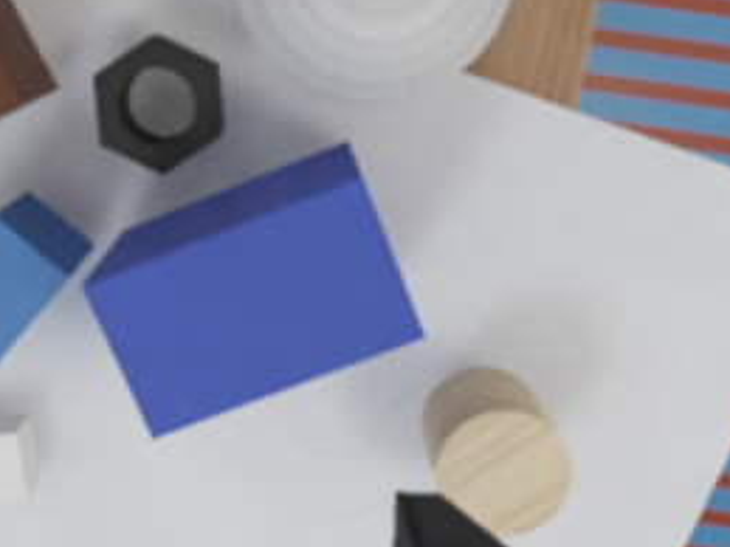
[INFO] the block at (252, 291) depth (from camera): 0.217 m
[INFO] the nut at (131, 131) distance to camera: 0.247 m
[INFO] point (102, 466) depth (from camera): 0.288 m
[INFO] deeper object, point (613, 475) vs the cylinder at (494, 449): Point (613, 475)
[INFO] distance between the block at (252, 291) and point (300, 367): 0.021 m
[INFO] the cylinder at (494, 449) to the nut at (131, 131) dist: 0.128 m
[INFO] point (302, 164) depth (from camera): 0.254 m
